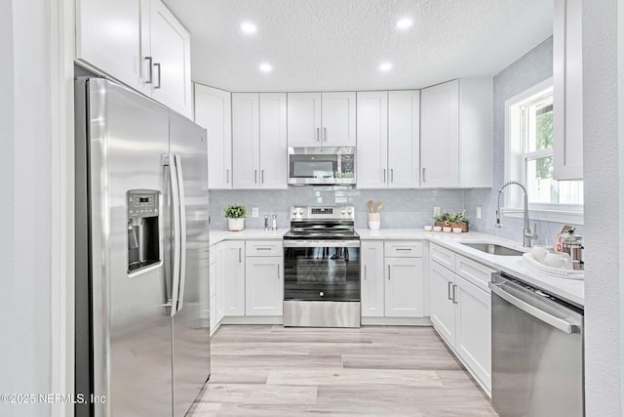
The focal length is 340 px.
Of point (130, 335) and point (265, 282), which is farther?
point (265, 282)

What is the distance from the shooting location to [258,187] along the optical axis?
145 inches

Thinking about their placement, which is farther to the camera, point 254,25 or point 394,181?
point 394,181

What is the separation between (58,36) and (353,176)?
110 inches

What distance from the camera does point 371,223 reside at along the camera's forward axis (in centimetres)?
380

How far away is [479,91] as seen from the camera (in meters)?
3.23

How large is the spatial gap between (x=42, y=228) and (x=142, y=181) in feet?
1.31

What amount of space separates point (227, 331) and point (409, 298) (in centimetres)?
178

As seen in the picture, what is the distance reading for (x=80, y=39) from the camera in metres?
1.22

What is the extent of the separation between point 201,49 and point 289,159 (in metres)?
1.37

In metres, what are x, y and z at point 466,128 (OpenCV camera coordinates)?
(1.50, -0.78, 3.25)

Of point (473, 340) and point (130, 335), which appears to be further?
point (473, 340)

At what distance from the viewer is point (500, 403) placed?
5.98 feet

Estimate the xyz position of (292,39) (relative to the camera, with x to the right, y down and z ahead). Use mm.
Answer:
(-137, -1217, 2418)

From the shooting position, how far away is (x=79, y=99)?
1186 mm

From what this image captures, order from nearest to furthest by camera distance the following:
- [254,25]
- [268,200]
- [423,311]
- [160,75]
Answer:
[160,75], [254,25], [423,311], [268,200]

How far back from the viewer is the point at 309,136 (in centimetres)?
365

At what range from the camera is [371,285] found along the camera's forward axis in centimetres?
330

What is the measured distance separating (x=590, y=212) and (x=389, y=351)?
219 centimetres

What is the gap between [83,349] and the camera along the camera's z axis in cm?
121

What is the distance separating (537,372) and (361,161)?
2.51 metres

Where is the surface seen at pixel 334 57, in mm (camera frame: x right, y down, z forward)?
(186, -1228, 2725)

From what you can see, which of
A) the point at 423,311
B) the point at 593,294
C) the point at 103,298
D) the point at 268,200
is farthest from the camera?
the point at 268,200
